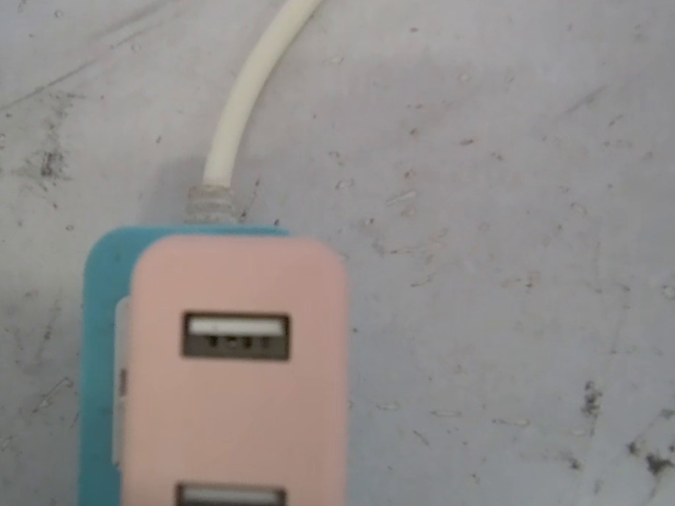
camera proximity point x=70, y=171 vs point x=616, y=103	point x=70, y=171
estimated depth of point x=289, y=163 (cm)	14
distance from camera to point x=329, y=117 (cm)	14
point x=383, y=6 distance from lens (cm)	15
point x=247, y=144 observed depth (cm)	14
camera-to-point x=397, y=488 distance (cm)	13
